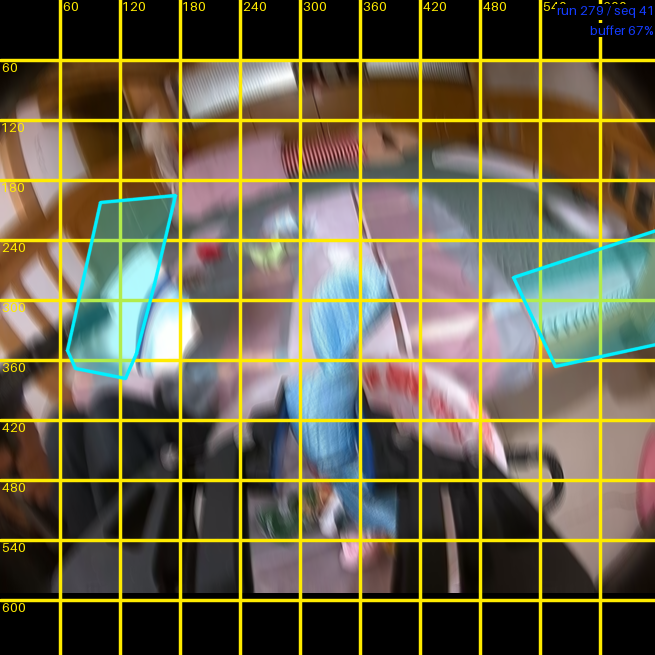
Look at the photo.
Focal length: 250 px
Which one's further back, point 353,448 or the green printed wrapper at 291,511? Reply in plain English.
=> The green printed wrapper at 291,511 is deeper.
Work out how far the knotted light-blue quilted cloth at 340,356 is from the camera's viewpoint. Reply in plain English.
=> Roughly 114 mm.
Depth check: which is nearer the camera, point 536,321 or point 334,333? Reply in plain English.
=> It's point 334,333.
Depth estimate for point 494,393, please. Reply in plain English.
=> About 304 mm.
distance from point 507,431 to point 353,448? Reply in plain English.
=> I'd say 617 mm.
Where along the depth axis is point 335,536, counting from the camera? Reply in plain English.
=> Its depth is about 242 mm.
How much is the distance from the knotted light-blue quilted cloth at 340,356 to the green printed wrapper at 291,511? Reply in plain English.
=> Roughly 261 mm.
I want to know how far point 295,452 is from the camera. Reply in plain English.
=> Approximately 319 mm.
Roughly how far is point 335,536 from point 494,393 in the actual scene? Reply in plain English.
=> Roughly 302 mm.
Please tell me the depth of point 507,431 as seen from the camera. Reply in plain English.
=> I'd say 474 mm.
